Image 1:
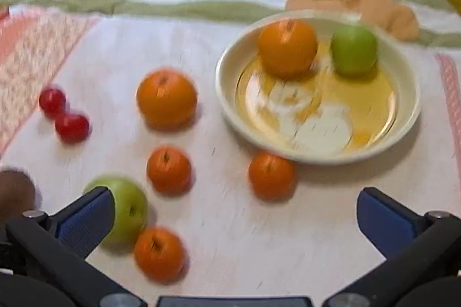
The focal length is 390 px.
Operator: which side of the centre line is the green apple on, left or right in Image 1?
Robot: Right
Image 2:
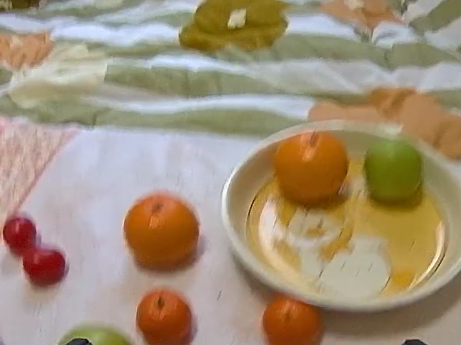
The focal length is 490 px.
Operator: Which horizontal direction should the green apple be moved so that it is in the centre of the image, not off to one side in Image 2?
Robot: Left
